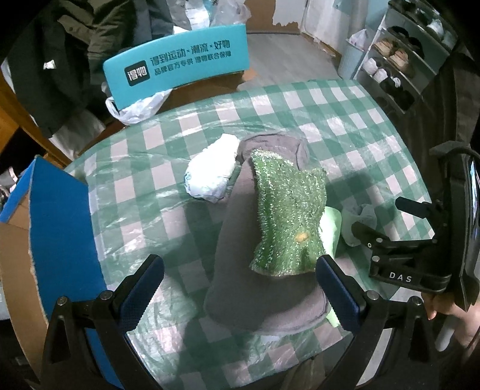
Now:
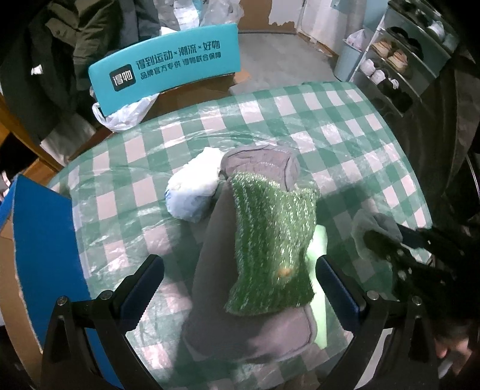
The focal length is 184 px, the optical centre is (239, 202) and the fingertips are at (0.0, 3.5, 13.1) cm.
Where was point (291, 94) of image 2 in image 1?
[298, 89]
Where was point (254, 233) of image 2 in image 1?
[275, 199]
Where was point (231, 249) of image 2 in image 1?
[254, 214]
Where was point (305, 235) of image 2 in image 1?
[318, 207]
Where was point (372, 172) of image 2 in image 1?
[375, 161]
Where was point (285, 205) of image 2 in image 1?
[299, 180]
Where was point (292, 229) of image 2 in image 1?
[306, 199]
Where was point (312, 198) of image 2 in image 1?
[322, 175]
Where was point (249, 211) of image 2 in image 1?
[269, 181]
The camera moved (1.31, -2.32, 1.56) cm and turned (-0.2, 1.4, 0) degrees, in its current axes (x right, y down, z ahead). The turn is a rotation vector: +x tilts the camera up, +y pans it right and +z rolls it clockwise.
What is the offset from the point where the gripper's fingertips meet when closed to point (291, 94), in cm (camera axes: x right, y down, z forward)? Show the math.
Same point in image 1: (298, 89)
Lens distortion: too large to triangulate
Estimated depth ≈ 26.3 cm
Right of the camera ≈ 8.8 cm
Down from the camera ≈ -18.3 cm
Offset = (right, down, depth) - fingertips = (8.8, -18.3, 26.3) - (0.0, 3.5, 13.1) = (8.8, -21.8, 13.2) cm
Between the fingers? no
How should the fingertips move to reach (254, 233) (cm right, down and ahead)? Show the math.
Same point in image 1: (275, 199)
Lens distortion: small
Corrected for the turn = (275, 199) rotated by (0.2, -1.4, 0) degrees = (270, 198)
Parallax in y = 198 - 233 = -35 px
Pixels from centre = 198 - 202 = -4 px
Depth = (focal length * move down - pixels from centre * move ahead) / parallax = (184 * (-2.32) - (-4) * 1.56) / (-35) = (-426.88 - (-6.24)) / (-35) = -420.64 / (-35) = 12.0 cm
Right of the camera = (x - centre x) * depth / focal length = (254 - 239) * 12.0 / 184 = 1.0 cm
Down from the camera = (y - centre y) * depth / focal length = (233 - 202) * 12.0 / 184 = 2.0 cm
Offset = (right, down, depth) - fingertips = (1.0, 2.0, 12.0) - (0.0, 3.5, 13.1) = (1.0, -1.5, -1.1) cm
Between the fingers? maybe
